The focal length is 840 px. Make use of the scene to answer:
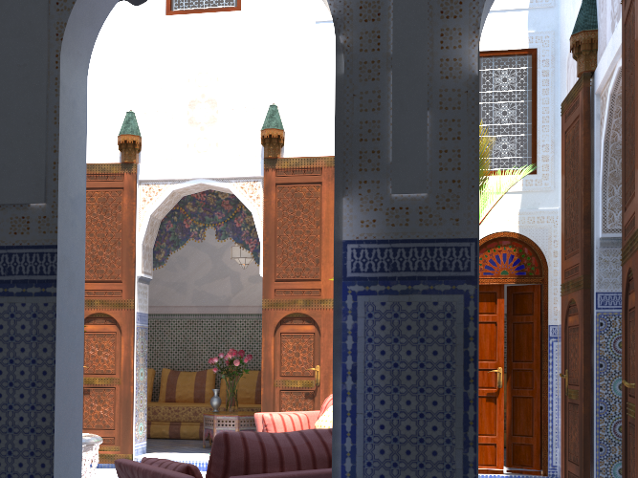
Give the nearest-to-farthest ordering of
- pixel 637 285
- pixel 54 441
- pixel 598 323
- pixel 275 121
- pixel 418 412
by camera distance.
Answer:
pixel 418 412, pixel 54 441, pixel 637 285, pixel 598 323, pixel 275 121

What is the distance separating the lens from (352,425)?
6.32ft

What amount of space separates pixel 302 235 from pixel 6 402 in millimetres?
4693

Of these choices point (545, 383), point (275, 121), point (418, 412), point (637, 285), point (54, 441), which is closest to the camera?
point (418, 412)

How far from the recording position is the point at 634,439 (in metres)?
3.18

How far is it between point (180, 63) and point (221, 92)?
1.44ft

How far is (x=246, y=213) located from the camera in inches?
282

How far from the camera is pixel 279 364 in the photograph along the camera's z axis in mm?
6585

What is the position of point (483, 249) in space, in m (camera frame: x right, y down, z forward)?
(1.27, 0.09, 6.55)

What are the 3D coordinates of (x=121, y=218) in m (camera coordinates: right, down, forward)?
(-1.63, -0.16, 6.96)

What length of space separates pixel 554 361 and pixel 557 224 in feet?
3.43

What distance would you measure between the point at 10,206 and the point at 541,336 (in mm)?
5037

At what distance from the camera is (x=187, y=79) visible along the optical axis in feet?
23.3

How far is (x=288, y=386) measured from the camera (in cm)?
655

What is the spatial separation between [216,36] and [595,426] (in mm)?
4406

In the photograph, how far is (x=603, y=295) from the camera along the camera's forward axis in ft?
15.2

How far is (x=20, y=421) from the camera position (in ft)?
6.75

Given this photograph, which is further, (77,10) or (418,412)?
(77,10)

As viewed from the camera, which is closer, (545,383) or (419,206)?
(419,206)

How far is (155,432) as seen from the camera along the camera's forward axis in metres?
8.37

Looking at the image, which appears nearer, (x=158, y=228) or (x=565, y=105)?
(x=565, y=105)

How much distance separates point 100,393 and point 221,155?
7.19 ft

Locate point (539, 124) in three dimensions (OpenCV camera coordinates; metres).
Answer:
(1.69, -0.86, 6.58)
